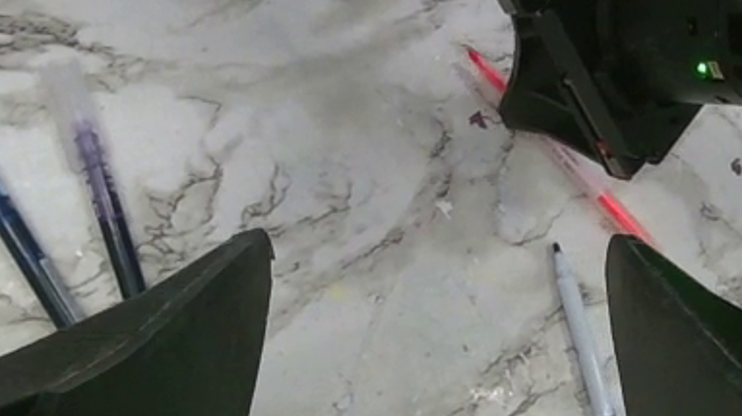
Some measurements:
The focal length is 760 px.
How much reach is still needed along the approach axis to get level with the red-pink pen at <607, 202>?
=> 0.141 meters or so.
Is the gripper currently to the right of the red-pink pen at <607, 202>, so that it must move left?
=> no
